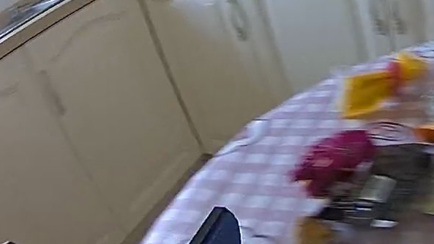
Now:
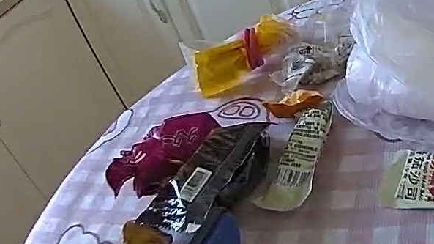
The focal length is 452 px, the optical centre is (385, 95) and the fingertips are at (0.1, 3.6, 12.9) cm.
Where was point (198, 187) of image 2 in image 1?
[382, 193]
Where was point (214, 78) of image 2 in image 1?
[359, 102]
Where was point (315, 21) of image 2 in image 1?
out of view
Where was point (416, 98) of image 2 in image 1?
out of view
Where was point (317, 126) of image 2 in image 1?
out of view
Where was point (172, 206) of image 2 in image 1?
[357, 205]
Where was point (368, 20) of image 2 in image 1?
out of view
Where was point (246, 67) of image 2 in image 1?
[386, 95]
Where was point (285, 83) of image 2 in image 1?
[432, 113]
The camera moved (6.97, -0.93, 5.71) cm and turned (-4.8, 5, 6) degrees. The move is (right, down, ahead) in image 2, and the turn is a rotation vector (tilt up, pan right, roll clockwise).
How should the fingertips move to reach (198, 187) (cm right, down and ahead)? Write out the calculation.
Same point in image 1: (382, 193)
Lens distortion: too large to triangulate
Depth ≈ 20.2 cm
Right of the camera ≈ -9.0 cm
Down from the camera ≈ 4.4 cm
Offset = (right, down, depth) - fingertips = (-9.0, 4.4, 20.2) - (0.1, 3.6, 12.9) = (-9.1, 0.8, 7.3) cm
If I closed now, would that point be between the fingertips? no
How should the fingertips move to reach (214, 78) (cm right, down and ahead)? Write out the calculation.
Same point in image 1: (359, 102)
Lens distortion: too large to triangulate
Depth ≈ 31.4 cm
Right of the camera ≈ -12.5 cm
Down from the camera ≈ -1.2 cm
Offset = (right, down, depth) - fingertips = (-12.5, -1.2, 31.4) - (0.1, 3.6, 12.9) = (-12.6, -4.8, 18.5) cm
If I closed now, would that point be between the fingertips? no
